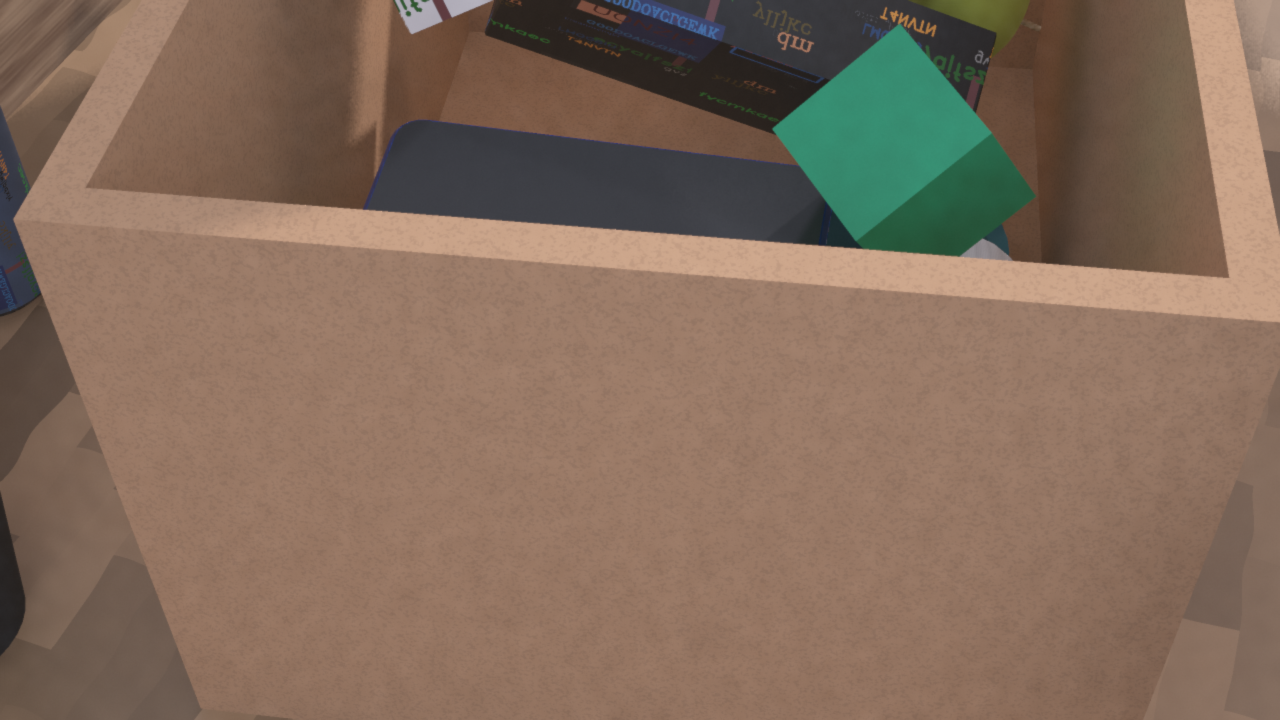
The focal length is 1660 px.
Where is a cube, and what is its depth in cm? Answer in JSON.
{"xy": [903, 155], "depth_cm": 45.6}
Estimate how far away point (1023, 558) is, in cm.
44.3
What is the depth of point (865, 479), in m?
0.428
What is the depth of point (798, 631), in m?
0.481
